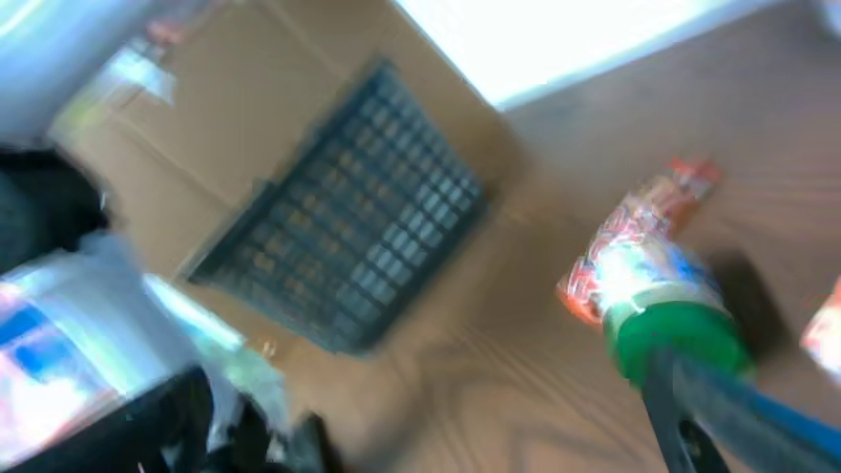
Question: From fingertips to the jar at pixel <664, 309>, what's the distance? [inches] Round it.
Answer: ~8 inches

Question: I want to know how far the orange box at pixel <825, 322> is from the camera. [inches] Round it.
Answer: ~8 inches

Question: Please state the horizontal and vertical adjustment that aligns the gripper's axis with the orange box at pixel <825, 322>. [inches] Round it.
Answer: right: 8 inches, down: 2 inches

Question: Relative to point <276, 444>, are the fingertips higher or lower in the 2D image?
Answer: higher

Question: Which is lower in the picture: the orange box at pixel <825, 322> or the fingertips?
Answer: the fingertips

